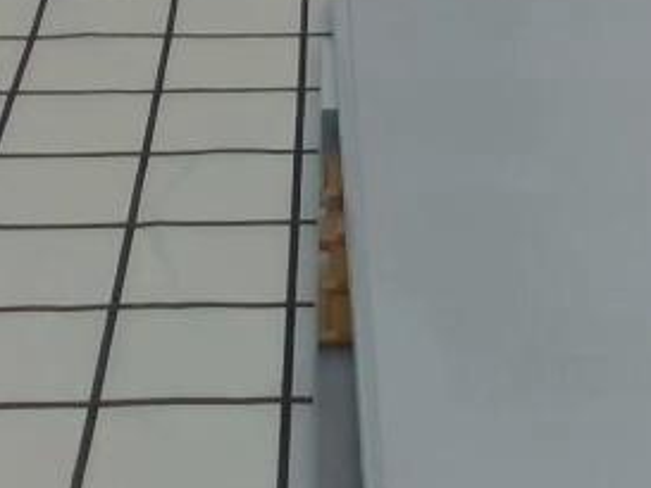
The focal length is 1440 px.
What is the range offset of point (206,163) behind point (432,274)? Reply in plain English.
Roughly 7.6 cm.

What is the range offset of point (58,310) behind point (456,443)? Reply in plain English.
Roughly 6.9 cm.

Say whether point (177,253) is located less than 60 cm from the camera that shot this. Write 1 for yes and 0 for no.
1

